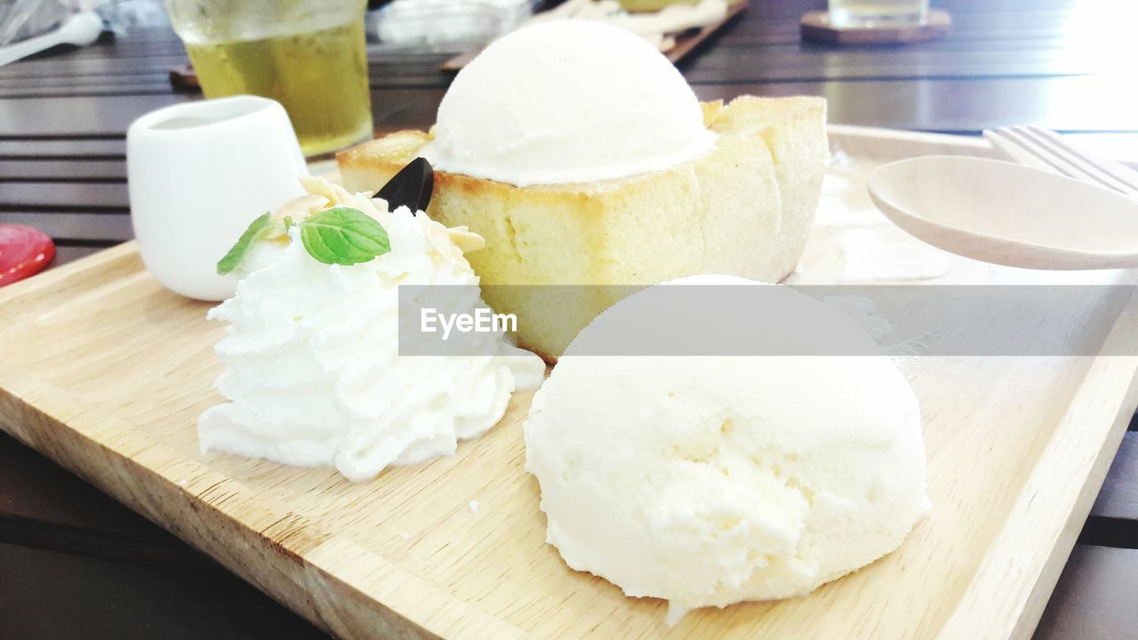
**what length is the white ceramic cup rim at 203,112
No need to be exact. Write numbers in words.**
Four centimetres

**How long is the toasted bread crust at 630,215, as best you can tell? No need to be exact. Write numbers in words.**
Eleven centimetres

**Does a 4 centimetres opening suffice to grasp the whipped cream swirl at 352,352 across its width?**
No

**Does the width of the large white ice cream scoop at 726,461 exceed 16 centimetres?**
No

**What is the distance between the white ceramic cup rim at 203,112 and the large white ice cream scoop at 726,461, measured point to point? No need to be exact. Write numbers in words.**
Nineteen centimetres

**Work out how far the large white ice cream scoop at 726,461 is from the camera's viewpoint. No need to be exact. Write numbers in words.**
Twenty-one centimetres

